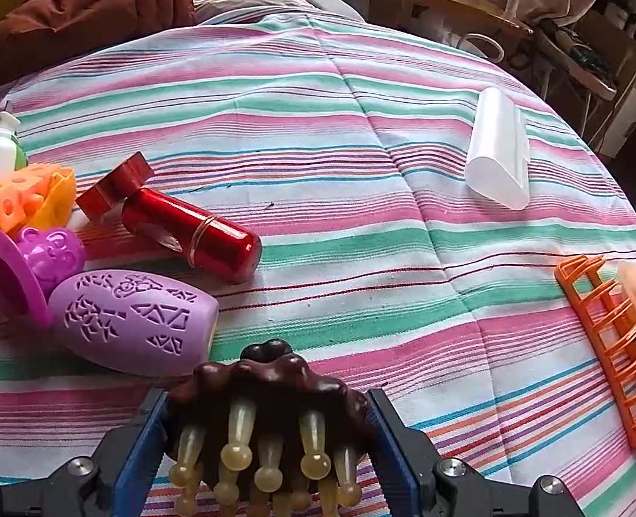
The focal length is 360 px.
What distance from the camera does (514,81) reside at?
16.65 inches

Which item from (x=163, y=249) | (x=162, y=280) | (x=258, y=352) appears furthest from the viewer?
(x=163, y=249)

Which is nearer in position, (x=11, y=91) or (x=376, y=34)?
(x=11, y=91)

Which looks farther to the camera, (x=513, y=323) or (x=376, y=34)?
(x=376, y=34)

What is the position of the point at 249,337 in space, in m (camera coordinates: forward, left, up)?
(0.149, 0.029, -0.033)

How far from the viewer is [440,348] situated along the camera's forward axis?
0.519 ft

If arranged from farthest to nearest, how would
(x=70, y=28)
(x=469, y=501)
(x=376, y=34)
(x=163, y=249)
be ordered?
(x=376, y=34)
(x=70, y=28)
(x=163, y=249)
(x=469, y=501)

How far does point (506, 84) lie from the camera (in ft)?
1.314

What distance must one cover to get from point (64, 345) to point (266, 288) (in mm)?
93

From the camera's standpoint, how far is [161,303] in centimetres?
12.3

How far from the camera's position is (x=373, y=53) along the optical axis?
0.356m

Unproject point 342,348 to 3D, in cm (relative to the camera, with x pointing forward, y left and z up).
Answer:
(15.2, -1.1, -3.8)

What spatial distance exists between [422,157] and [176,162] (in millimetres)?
165

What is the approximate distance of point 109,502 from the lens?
5.2 cm

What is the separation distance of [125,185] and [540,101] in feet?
1.713

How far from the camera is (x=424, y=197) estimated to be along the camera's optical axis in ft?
0.723

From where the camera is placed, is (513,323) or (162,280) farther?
(513,323)

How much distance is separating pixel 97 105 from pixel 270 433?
28.1 cm

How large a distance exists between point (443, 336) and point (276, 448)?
0.108 m

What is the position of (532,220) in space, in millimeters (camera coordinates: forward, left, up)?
(235, -160, 32)

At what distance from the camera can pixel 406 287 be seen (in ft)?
0.583

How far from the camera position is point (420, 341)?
0.160 metres

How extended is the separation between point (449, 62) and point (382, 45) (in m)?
0.092
